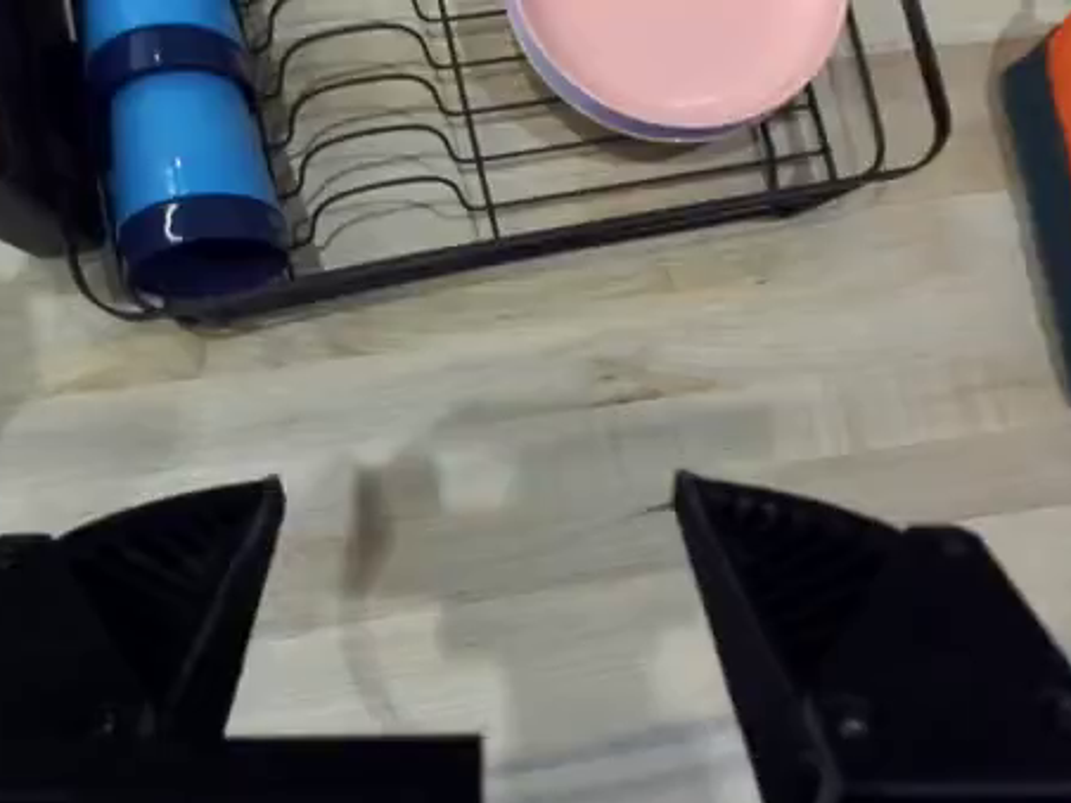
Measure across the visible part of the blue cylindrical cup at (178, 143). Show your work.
True span ≈ 7.0 cm
Opposite edges: (104, 156), (260, 130)
Apparent span = √((260 - 104)² + (156 - 130)²) = 158 px
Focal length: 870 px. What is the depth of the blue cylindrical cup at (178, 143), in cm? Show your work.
Depth = focal length · true span / apparent span = 870 · 7.0 / 158 = 38.5 cm
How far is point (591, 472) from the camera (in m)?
0.461
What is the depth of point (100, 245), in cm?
43.1
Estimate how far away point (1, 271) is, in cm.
45.1
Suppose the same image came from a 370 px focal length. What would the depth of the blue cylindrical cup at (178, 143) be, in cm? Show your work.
Depth = focal length · true span / apparent span = 370 · 7.0 / 158 = 16.4 cm
